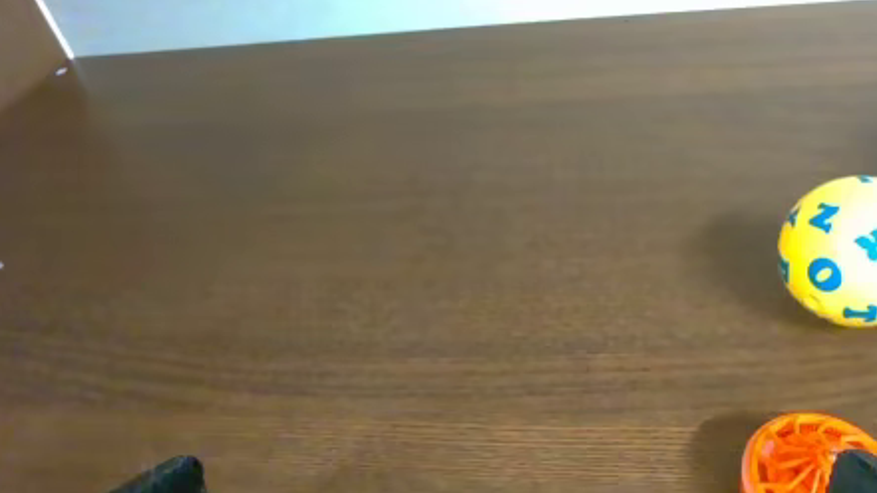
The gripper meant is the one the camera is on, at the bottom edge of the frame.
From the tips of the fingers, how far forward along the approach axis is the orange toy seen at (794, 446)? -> ~10.3 cm
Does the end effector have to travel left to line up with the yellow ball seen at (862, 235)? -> no
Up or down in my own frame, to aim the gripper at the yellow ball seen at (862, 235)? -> down
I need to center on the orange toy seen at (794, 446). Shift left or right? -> right
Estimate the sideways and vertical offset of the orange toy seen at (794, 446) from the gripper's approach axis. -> right by 9.4 cm / down by 8.6 cm
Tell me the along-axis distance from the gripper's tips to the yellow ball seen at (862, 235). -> ~16.2 cm
